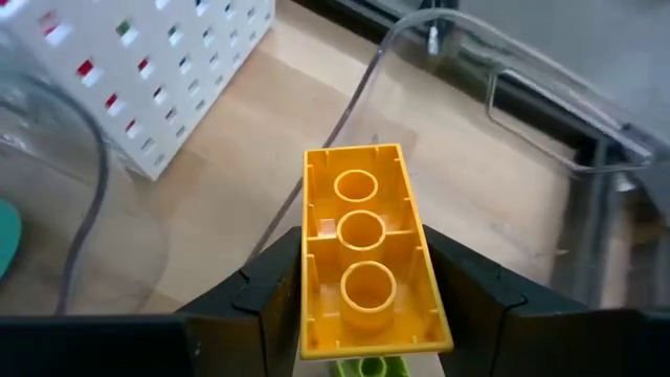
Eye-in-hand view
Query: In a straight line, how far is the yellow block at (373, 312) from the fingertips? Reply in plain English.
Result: Roughly 3.4 centimetres.
